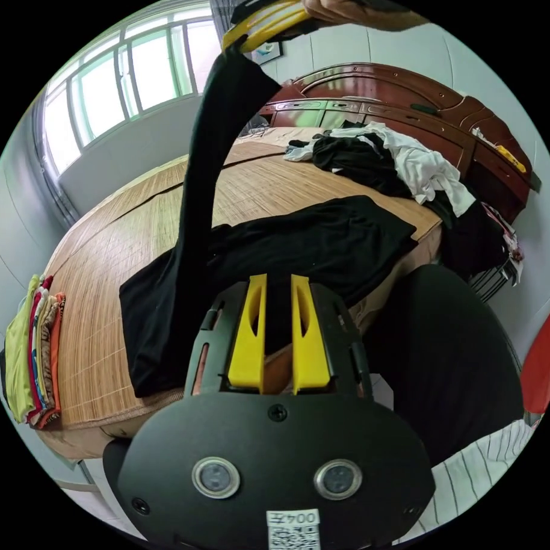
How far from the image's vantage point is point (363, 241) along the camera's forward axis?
0.313 meters

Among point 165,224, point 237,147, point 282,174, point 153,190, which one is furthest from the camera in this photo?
point 237,147

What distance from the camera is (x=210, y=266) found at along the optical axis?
0.307 meters

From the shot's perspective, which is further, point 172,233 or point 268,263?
point 172,233

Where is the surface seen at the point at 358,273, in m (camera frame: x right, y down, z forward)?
(0.144, -0.003, 0.272)

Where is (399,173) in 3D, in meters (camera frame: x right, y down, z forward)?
(0.455, -0.377, 0.455)

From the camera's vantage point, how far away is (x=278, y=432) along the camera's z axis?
3.9 centimetres

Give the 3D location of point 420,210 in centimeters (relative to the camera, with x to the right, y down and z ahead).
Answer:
(48.9, -22.1, 41.9)

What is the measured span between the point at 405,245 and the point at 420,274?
70mm

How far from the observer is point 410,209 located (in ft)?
1.397

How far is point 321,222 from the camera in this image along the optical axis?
1.213 feet

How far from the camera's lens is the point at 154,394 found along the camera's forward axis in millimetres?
182

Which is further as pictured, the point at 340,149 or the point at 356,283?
the point at 340,149

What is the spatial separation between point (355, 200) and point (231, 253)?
1.125 feet

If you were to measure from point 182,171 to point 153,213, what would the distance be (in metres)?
0.574

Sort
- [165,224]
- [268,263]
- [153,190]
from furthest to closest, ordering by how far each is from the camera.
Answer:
[153,190] > [165,224] > [268,263]

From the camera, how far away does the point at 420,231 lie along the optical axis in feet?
1.151

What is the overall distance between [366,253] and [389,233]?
8.4 centimetres

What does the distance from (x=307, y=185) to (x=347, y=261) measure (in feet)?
1.257

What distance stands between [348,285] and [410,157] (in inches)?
23.89

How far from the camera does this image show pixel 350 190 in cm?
51.1

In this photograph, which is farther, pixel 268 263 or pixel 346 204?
pixel 346 204

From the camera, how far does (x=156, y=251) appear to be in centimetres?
40.0
